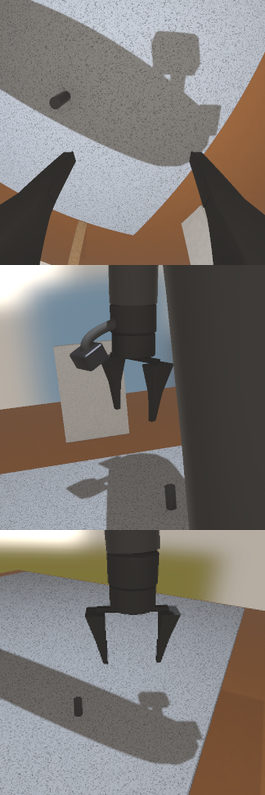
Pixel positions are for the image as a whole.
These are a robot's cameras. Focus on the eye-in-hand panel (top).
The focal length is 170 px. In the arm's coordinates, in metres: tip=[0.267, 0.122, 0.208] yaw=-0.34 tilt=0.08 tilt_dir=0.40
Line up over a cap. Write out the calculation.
Cap: pixel (60, 99)
Spot straight below the gripper: (132, 104)
Offset right in the image ≈ -0.079 m
Offset up in the image ≈ 0.020 m
Image right, in the arm's axes = (cos(yaw), sin(yaw)) = (cos(-0.34), sin(-0.34)) = (0.943, -0.333)
Image up, in the arm's axes = (-sin(yaw), cos(yaw)) = (0.333, 0.943)
Move = offset right × image right + offset up × image up = -0.079 × (0.943, -0.333) + 0.020 × (0.333, 0.943) = (-0.068, 0.045) m
New position = tip + move = (0.267, 0.122) + (-0.068, 0.045) = (0.199, 0.167) m
Length of the move = √((-0.068)² + 0.045²) = 0.082 m
Lined up before moving (within 0.02 m)? 0.082 ≥ 0.02, so no
